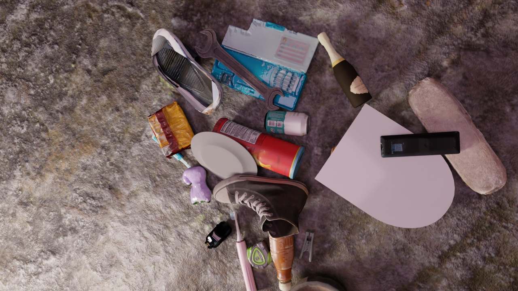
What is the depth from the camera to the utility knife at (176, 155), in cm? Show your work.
Opposite edges: (152, 135), (191, 166)
True span across the view: about 13.5 cm
Span in the image = sqrt((191 - 152)^2 + (166 - 135)^2) = 50 px
Focal length: about 370 px
Distance = focal length * true span / span in the image = 370 * 13.5 / 50 = 99.9 cm
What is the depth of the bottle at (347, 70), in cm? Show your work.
Opposite edges: (320, 32), (363, 103)
True span across the view: about 18.6 cm
Span in the image = sqrt((363 - 320)^2 + (103 - 32)^2) = 83 px
Distance = focal length * true span / span in the image = 370 * 18.6 / 83 = 82.9 cm
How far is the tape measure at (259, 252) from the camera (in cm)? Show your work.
Opposite edges: (254, 244), (265, 267)
True span across the view: about 6.4 cm
Span in the image = sqrt((265 - 254)^2 + (267 - 244)^2) = 25 px
Distance = focal length * true span / span in the image = 370 * 6.4 / 25 = 94.7 cm
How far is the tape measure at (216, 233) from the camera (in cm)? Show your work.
Opposite edges: (228, 224), (206, 246)
True span across the view: about 7.9 cm
Span in the image = sqrt((228 - 206)^2 + (246 - 224)^2) = 31 px
Distance = focal length * true span / span in the image = 370 * 7.9 / 31 = 94.3 cm
